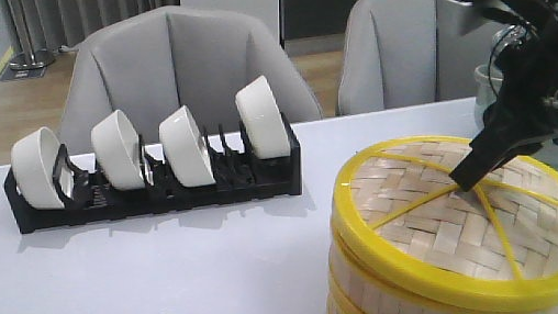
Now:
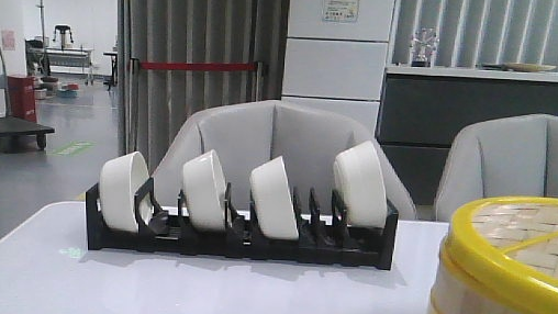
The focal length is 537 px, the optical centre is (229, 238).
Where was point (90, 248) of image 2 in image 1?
[24, 232]
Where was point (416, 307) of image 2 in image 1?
[325, 235]
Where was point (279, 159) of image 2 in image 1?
[183, 111]
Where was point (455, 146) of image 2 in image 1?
[350, 25]
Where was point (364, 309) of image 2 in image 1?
[282, 247]
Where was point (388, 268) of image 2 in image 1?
[299, 192]
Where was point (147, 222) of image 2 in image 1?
[71, 193]
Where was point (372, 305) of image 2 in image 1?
[289, 242]
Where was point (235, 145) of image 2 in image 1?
[136, 67]
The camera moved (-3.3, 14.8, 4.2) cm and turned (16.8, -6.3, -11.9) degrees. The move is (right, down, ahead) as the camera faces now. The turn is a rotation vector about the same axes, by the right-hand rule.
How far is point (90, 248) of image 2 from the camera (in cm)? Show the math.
In image 1: (24, 232)
Lens distortion: small
Corrected for the turn = (24, 232) rotated by (-16.8, 6.3, 11.9) degrees = (74, 353)
Parallax in y = 353 - 248 = 105 px
Pixels from centre = 353 - 238 = 115 px
Depth = (focal length * move down - pixels from centre * move ahead) / parallax = (537 * 14.8 - 115 * 4.2) / 105 = (7947.6 - 483) / 105 = 7464.6 / 105 = 71.1 cm
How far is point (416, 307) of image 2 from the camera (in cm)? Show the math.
In image 1: (325, 235)
Lens distortion: small
Corrected for the turn = (325, 235) rotated by (-16.8, 6.3, 11.9) degrees = (375, 426)
Parallax in y = 426 - 307 = 119 px
Pixels from centre = 426 - 238 = 188 px
Depth = (focal length * move down - pixels from centre * move ahead) / parallax = (537 * 14.8 - 188 * 4.2) / 119 = (7947.6 - 789.6) / 119 = 7158 / 119 = 60.2 cm
